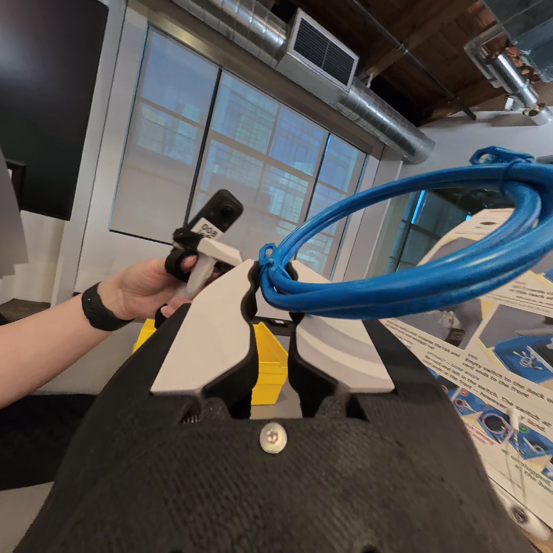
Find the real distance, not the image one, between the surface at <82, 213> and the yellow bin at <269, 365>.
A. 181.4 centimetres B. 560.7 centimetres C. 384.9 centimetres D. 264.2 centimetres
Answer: D
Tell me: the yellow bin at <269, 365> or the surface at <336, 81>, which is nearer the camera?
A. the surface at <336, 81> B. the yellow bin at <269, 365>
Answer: B
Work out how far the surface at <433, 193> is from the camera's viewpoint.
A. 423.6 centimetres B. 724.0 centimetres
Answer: A
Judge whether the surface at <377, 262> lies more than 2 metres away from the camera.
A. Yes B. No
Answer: A
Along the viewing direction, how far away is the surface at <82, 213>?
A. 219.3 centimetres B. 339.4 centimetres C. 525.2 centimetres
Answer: A
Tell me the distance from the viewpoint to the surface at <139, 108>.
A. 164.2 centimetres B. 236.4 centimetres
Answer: B
